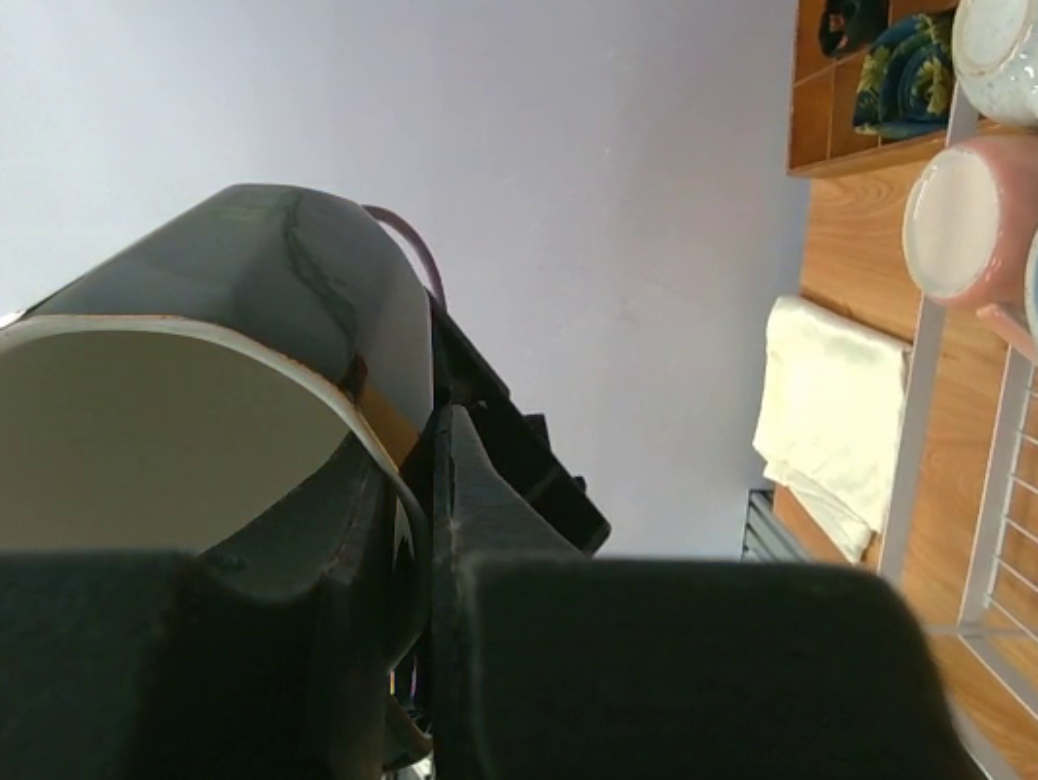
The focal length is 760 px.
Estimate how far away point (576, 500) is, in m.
0.234
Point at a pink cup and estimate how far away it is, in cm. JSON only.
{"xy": [976, 203], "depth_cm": 34.0}
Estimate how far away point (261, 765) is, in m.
0.049
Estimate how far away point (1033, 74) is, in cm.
32.0
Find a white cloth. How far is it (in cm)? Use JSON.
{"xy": [834, 378], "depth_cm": 70.3}
